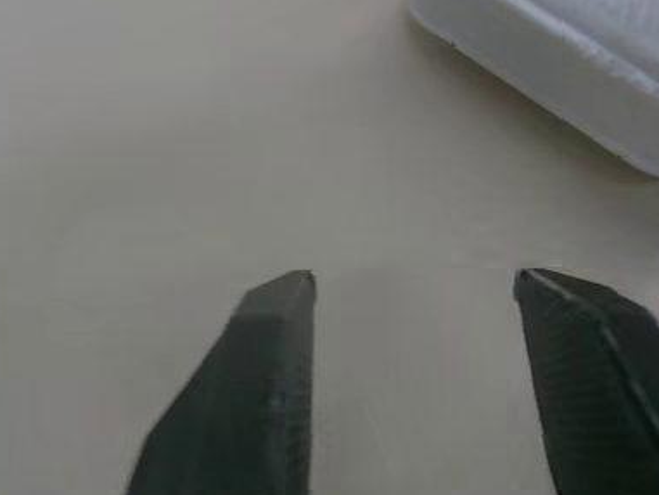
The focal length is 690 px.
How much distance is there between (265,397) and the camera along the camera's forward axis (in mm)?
66

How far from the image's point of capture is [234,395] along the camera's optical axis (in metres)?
0.067

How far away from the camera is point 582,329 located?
0.074 metres

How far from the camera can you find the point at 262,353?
0.072 metres

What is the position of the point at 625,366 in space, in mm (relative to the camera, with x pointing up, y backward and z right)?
(-12, -66, 29)

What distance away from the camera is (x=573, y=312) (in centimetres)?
7.7

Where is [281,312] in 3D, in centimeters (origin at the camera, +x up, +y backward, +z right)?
(-0.7, -7.8, -0.6)

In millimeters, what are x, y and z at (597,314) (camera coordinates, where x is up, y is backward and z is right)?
(-7, -73, 29)

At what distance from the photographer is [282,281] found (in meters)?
0.089

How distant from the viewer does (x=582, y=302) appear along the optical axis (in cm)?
7.7

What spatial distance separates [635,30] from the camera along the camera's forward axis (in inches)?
4.57

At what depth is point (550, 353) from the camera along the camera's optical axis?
0.277 feet
